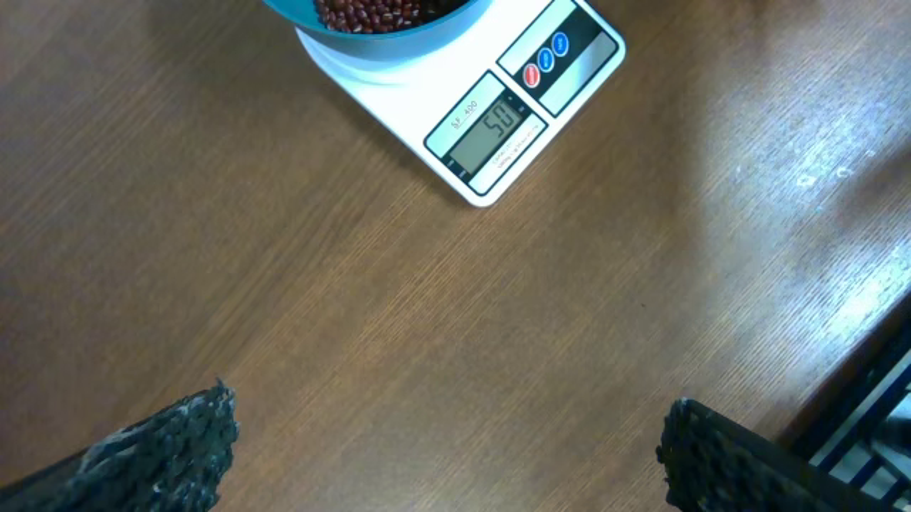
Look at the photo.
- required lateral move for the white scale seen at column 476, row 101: right
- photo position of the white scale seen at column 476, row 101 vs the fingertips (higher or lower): higher
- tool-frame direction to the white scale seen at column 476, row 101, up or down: up
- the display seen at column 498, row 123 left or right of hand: right
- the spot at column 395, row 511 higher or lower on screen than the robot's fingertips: lower
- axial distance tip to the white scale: 25.3 cm
